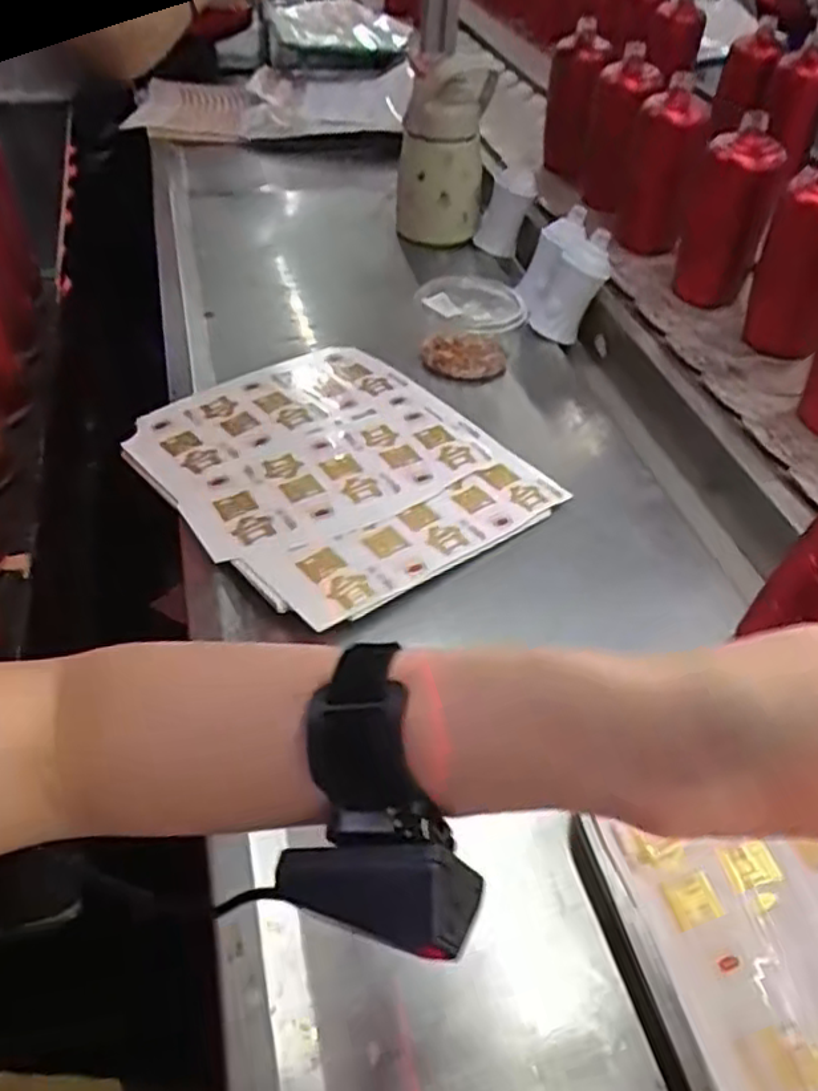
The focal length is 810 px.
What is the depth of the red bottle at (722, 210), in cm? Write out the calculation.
Endpoints: (764, 112), (694, 307)
Actual size: about 22.5 cm
Apparent size = sqrt((764 - 694)^2 + (307 - 112)^2) = 207 px
Depth = focal length * actual size / apparent size = 810 * 22.5 / 207 = 88.0 cm
